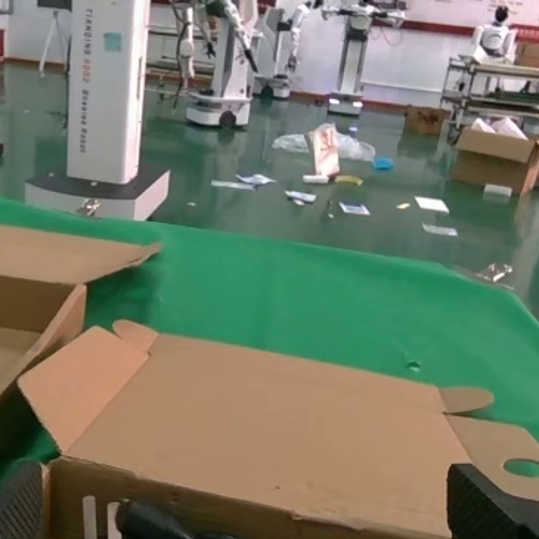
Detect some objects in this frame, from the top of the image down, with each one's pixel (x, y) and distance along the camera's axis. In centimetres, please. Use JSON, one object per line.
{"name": "white humanoid robot", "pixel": [493, 42], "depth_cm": 564.6}
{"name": "brown cardboard box", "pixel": [426, 121], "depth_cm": 622.7}
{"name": "clear plastic bag", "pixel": [350, 148], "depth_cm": 506.0}

